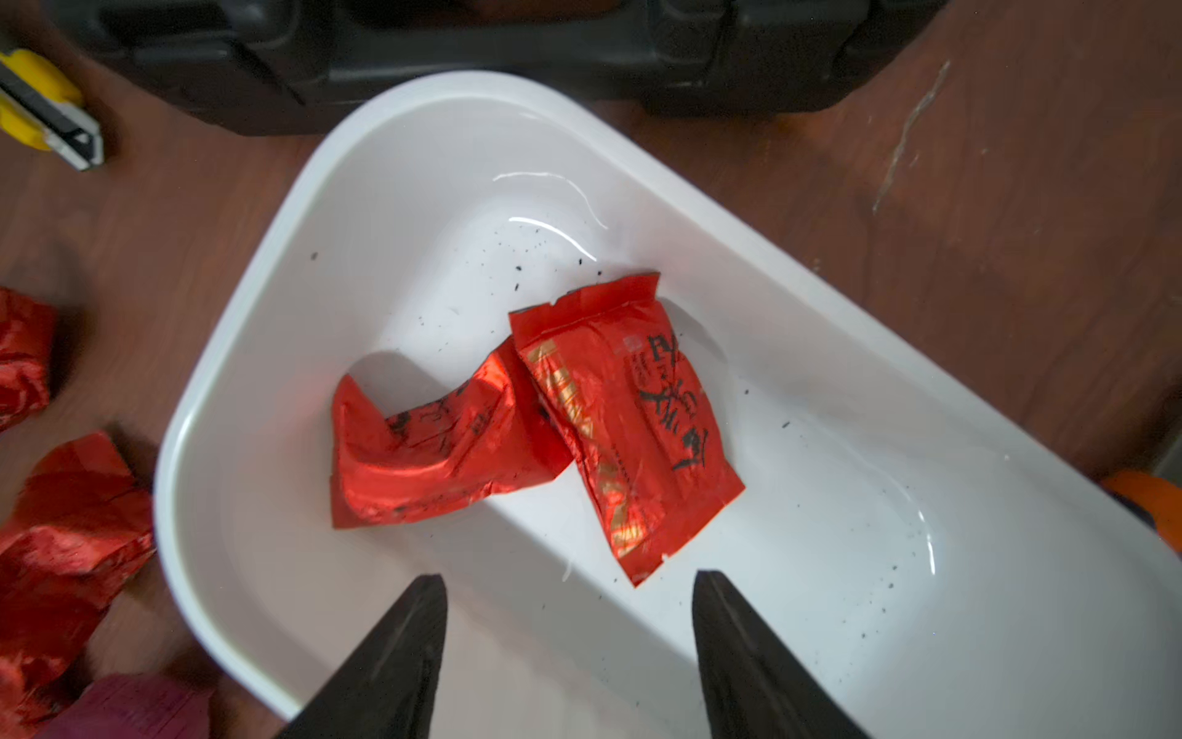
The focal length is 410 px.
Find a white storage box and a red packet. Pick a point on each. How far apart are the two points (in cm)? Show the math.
White storage box: at (966, 591), depth ≈ 15.4 cm
Red packet: at (597, 345), depth ≈ 13.4 cm
Gap across the image ≈ 16.2 cm
Depth gap = 15.4 - 13.4 = 2.0 cm
Total distance = √(gap across the image² + depth gap²) = √(16.2² + 2.0²) = 16.3 cm
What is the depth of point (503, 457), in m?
0.138
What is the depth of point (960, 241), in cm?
14.8
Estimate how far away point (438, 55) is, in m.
0.115
